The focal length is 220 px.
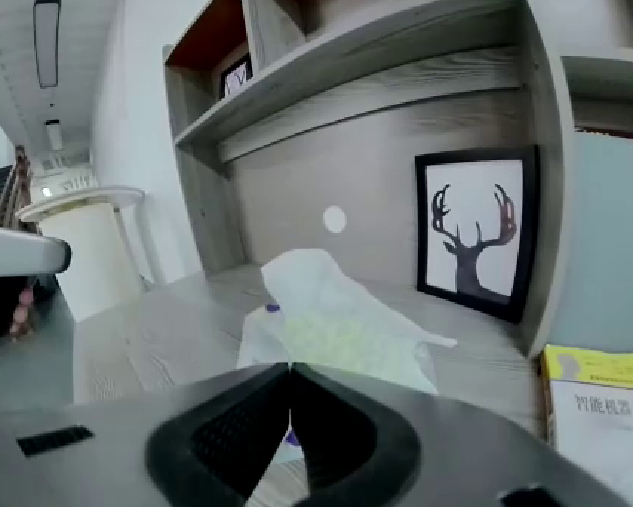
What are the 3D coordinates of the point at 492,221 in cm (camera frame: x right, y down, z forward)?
(20.6, -3.7, 22.7)

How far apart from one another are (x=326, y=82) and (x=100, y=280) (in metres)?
0.907

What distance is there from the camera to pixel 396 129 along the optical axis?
293 millimetres

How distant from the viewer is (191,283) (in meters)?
0.482

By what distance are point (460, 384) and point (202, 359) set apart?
28.4cm

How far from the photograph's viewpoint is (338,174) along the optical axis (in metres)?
0.370

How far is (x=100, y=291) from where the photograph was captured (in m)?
0.583

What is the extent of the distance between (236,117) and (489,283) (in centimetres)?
47.6

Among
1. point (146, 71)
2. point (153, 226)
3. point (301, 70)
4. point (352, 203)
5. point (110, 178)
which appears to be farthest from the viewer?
point (110, 178)

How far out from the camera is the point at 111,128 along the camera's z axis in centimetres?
128.4

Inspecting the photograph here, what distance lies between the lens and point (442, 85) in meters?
0.231

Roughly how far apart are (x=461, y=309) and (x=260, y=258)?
0.453m

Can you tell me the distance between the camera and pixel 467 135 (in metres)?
0.244

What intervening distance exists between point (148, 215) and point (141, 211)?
6.46 inches

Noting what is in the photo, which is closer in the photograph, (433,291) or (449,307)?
(449,307)

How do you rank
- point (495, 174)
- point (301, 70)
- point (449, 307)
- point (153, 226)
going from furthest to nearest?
point (153, 226) > point (449, 307) > point (301, 70) > point (495, 174)

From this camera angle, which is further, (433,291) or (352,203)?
(352,203)

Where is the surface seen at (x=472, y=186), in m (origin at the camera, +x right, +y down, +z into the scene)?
(0.186, -0.080, 0.237)

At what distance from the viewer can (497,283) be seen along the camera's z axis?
0.772ft

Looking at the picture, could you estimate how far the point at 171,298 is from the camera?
417 millimetres

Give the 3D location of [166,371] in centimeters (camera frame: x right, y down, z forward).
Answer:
(-18.0, 14.5, 21.8)

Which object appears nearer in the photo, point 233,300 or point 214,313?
point 214,313

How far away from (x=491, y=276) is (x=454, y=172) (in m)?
0.134
